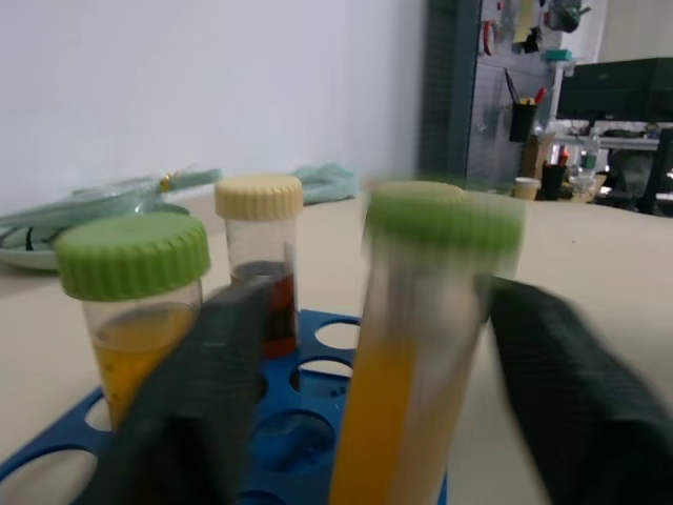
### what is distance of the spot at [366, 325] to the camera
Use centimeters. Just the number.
9.5

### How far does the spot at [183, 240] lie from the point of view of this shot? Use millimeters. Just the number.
100

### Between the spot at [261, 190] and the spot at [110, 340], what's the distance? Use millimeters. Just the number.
73

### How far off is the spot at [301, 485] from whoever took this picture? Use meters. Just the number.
0.118

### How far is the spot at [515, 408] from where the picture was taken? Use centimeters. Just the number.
8.6

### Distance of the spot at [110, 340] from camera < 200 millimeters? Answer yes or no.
yes

